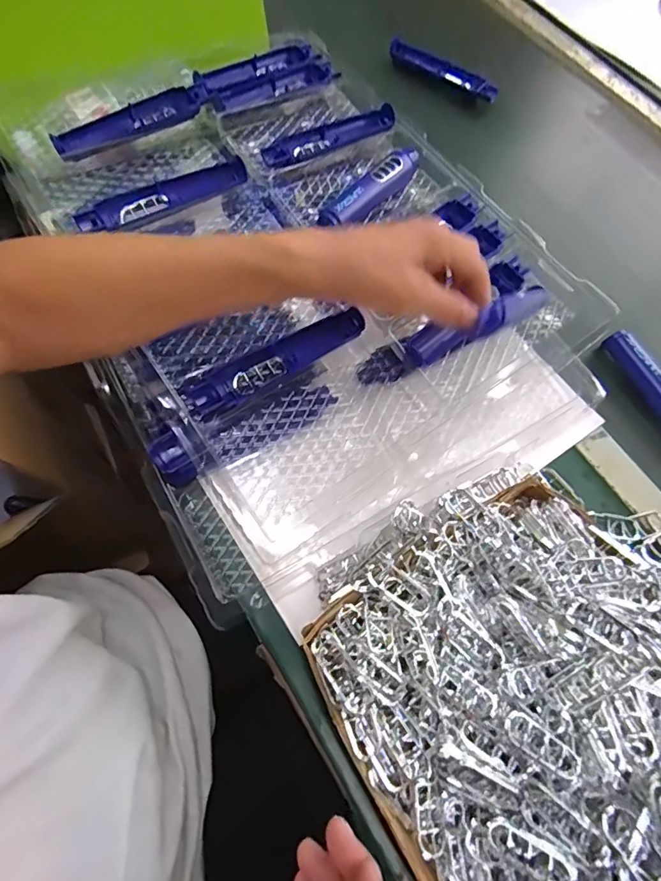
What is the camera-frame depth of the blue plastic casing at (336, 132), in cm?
55.5
